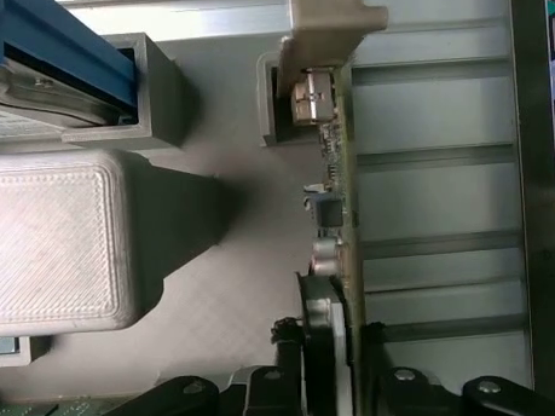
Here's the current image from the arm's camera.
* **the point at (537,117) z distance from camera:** 19.3 centimeters
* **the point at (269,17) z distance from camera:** 21.4 centimeters
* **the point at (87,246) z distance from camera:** 7.3 centimeters
